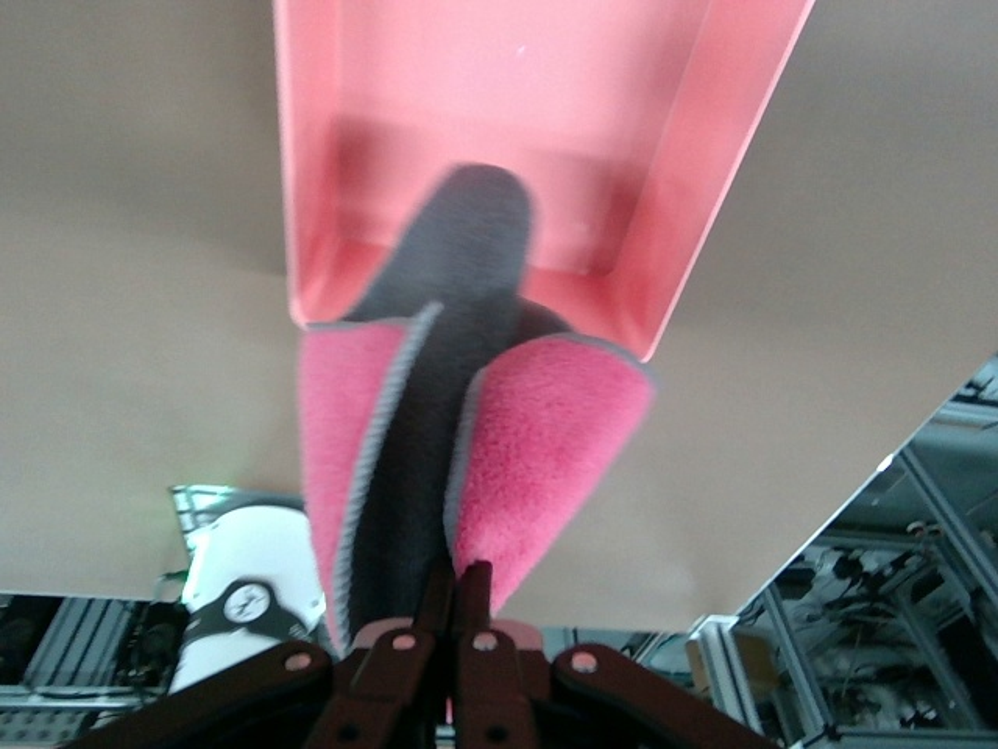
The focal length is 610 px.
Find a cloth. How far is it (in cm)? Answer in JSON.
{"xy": [546, 437], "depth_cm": 17.5}
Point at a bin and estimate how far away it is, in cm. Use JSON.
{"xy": [624, 94], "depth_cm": 39.6}
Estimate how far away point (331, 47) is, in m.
0.360
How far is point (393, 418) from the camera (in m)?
0.173
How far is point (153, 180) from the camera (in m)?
0.422
